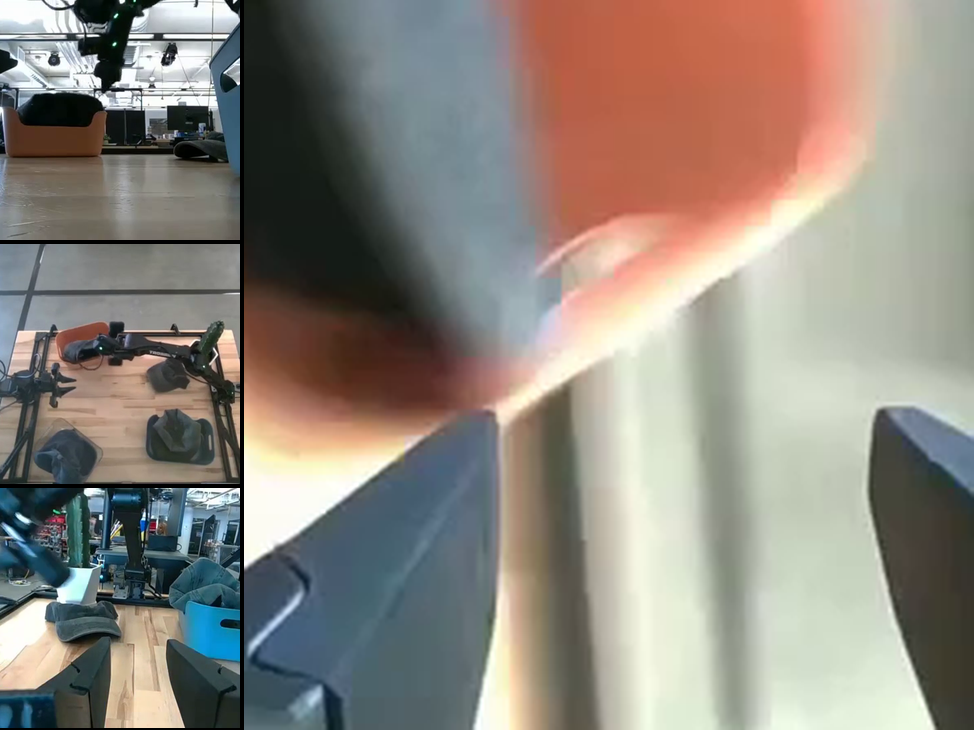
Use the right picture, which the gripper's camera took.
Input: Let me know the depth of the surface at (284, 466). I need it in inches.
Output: 12.1
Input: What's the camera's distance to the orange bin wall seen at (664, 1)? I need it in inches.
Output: 10.1
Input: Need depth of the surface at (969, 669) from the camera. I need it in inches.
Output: 3.5
